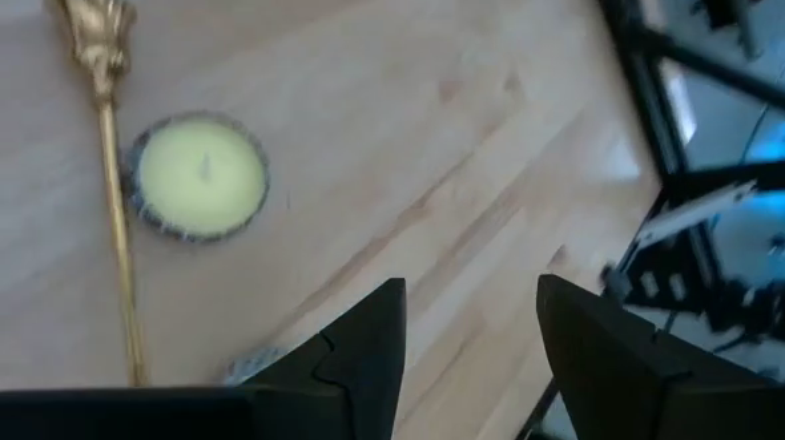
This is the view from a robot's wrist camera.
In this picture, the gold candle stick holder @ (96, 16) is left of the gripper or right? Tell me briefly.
Confirmed: left.
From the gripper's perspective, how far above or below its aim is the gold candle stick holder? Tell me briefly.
A correction of 0.073 meters up.
